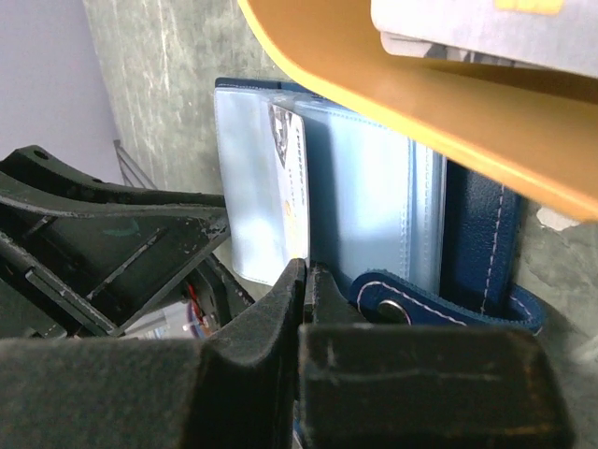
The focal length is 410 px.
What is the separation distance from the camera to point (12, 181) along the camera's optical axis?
0.196 metres

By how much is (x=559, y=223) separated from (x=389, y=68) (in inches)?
1.93

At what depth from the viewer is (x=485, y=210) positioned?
0.090 meters

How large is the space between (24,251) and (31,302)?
0.024m

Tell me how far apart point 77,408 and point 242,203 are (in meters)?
0.166

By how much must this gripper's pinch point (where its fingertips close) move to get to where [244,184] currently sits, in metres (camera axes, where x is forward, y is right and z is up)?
(0.041, -0.030, 0.036)

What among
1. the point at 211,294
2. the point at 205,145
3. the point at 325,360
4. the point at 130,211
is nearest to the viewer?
the point at 325,360

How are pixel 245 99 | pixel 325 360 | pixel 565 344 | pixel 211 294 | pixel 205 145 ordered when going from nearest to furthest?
1. pixel 325 360
2. pixel 565 344
3. pixel 245 99
4. pixel 205 145
5. pixel 211 294

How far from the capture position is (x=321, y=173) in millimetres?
136

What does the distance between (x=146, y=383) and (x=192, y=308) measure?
0.380 metres

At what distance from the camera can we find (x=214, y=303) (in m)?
0.323

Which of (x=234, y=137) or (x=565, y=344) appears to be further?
(x=234, y=137)

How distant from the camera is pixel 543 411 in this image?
0.029 meters

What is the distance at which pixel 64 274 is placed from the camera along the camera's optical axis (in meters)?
0.199

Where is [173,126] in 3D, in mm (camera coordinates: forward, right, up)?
(314, -95, 74)

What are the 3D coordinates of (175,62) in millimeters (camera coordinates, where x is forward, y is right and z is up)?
(265, -79, 104)

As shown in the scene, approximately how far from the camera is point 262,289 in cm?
25.2

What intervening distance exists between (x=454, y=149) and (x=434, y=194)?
5.6 centimetres

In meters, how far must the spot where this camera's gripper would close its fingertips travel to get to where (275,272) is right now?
0.045

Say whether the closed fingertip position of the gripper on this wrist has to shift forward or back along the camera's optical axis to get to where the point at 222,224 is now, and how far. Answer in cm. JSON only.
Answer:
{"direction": "forward", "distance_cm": 6.4}

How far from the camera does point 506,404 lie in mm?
29

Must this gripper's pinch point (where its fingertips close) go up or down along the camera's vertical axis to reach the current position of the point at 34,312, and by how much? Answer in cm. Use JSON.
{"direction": "down", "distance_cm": 2.3}

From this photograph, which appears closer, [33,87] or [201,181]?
[201,181]

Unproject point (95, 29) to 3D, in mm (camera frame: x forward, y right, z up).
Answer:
(480, -234, 225)

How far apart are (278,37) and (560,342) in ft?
0.288

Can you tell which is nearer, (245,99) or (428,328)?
(428,328)

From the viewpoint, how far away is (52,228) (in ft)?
0.656
